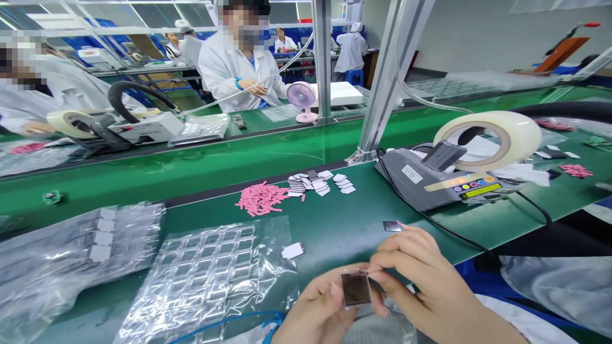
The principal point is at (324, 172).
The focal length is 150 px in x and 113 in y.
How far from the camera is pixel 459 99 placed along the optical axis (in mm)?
885

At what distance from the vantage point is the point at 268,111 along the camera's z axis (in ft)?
2.689

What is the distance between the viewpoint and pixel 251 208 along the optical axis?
0.367 metres

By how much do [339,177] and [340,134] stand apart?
0.399 metres

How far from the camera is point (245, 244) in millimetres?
309

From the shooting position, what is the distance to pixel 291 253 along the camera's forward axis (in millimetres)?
290

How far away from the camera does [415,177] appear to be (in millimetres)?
318

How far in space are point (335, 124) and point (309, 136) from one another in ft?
0.631

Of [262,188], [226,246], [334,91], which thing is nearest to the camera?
[226,246]

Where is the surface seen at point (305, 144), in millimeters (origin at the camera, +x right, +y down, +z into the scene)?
(-107, -205, 841)

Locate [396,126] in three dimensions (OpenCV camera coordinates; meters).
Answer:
(0.407, -0.350, 0.861)

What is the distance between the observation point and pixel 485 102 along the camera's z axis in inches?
37.91

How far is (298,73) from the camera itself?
430.7cm

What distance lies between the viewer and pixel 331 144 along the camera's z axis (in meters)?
0.783

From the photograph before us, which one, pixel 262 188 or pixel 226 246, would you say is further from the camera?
pixel 262 188

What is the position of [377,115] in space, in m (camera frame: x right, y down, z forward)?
(0.113, -0.165, 0.327)

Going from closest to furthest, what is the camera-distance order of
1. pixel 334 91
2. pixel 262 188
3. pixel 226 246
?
pixel 226 246 < pixel 262 188 < pixel 334 91

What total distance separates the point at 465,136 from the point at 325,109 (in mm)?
489

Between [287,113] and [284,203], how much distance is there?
2.172 ft

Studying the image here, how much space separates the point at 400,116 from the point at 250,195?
90.1 cm

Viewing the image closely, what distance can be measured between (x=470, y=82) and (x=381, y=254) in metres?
1.524

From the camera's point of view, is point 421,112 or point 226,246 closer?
point 226,246
